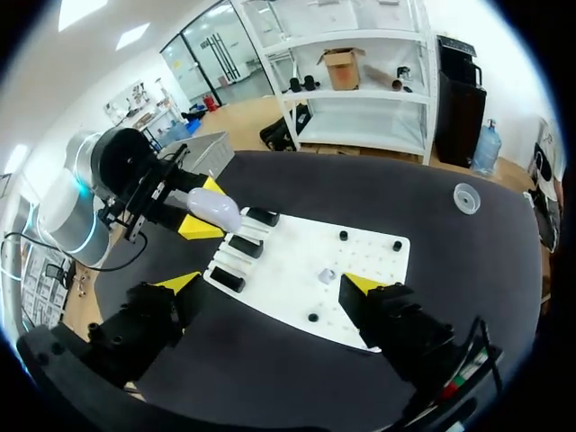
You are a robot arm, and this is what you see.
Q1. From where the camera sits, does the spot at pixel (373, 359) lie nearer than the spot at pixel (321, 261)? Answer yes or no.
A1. Yes

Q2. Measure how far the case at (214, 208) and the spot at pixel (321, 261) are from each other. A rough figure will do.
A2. ~17 cm

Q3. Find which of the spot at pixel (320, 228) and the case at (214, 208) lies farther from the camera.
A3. That's the spot at pixel (320, 228).

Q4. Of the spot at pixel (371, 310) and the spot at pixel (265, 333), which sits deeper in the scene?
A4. I'd go with the spot at pixel (265, 333).

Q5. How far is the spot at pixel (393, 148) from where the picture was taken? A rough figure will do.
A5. Depth: 118 cm.

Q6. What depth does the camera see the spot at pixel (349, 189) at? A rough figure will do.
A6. I'd say 32 cm.

